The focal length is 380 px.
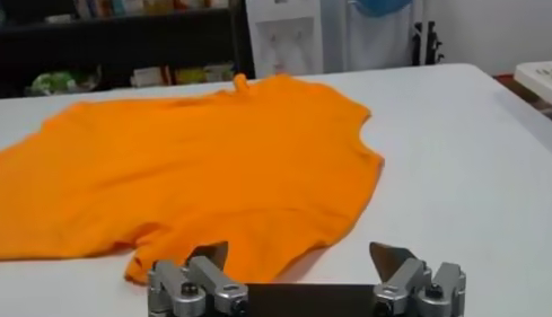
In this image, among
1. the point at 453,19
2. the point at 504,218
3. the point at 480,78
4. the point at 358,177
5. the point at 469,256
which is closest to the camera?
the point at 469,256

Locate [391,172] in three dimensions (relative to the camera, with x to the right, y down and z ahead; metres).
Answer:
(0.128, 0.015, 0.413)

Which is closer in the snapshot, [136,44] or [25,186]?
[25,186]

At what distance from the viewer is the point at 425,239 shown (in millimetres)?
314

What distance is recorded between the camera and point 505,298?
253 millimetres

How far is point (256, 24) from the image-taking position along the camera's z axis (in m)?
1.514

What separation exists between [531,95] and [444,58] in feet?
1.560

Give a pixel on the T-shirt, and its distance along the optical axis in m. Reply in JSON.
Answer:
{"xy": [176, 174], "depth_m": 0.454}

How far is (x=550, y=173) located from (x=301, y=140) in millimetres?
278

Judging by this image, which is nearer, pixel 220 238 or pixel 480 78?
pixel 220 238

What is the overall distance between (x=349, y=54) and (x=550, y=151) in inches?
60.79

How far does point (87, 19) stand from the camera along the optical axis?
173.5 cm

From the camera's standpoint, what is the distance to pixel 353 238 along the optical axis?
0.326 meters

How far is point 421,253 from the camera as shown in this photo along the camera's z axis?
30.0cm

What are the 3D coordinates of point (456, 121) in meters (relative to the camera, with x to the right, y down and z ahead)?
(0.245, -0.050, 0.501)

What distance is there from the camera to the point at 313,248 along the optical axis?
31.3 cm

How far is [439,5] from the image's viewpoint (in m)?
1.768

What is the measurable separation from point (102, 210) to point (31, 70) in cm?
209.3
